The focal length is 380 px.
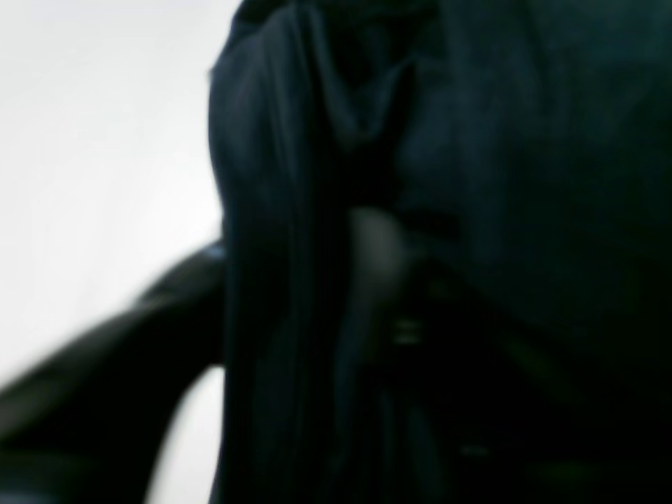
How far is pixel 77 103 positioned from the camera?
173mm

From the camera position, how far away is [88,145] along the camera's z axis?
0.175m

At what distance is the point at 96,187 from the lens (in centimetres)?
17.9

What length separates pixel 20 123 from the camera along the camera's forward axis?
0.653ft

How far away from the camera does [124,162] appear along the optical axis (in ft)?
0.545

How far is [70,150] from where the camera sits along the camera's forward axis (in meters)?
0.182

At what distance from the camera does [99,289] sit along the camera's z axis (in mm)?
197

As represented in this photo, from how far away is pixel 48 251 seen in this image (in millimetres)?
215

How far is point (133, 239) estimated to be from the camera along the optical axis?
17.4 centimetres
